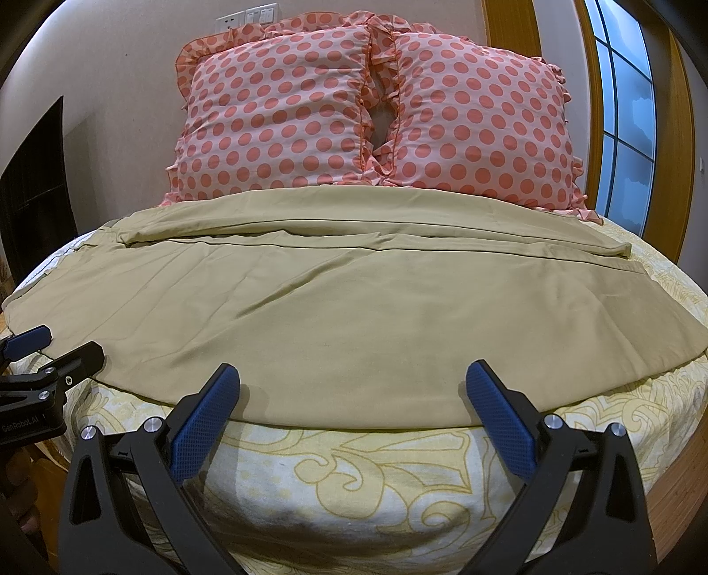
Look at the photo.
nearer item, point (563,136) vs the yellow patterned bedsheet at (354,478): yellow patterned bedsheet at (354,478)
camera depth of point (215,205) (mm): 381
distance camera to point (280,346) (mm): 132
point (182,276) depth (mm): 197
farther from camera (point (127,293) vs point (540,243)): point (540,243)
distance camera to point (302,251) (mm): 233
